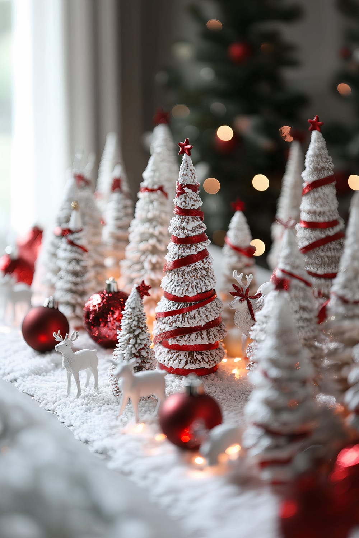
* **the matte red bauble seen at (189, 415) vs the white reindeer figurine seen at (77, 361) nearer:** the matte red bauble
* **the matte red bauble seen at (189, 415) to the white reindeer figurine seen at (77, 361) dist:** 163 mm
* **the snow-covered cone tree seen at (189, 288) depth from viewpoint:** 851 mm
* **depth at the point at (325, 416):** 687 mm
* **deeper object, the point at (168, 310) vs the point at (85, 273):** the point at (85, 273)
